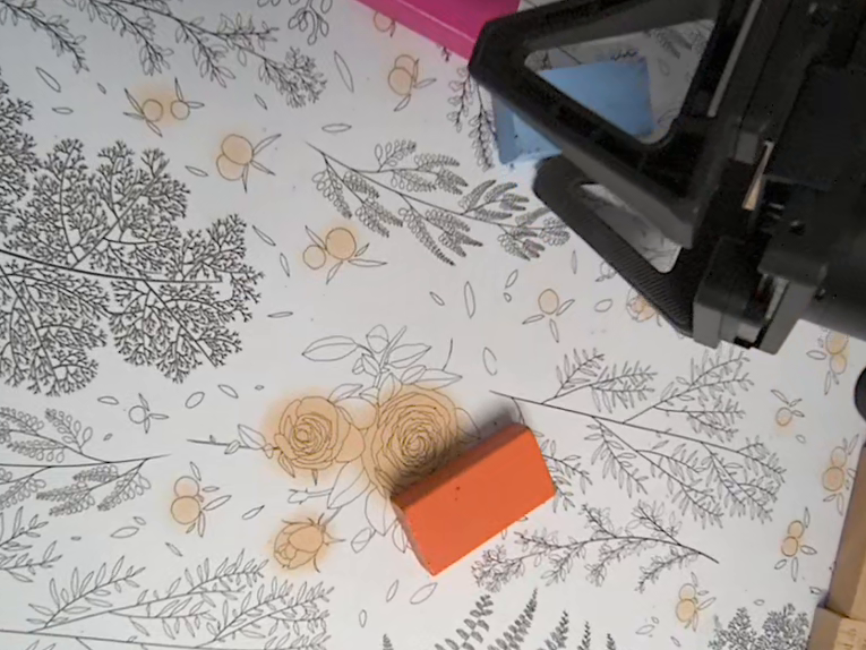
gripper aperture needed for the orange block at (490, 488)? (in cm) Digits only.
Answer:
3.3
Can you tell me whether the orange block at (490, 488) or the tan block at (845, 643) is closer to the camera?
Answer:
orange block
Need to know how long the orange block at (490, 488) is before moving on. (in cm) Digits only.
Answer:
6.0
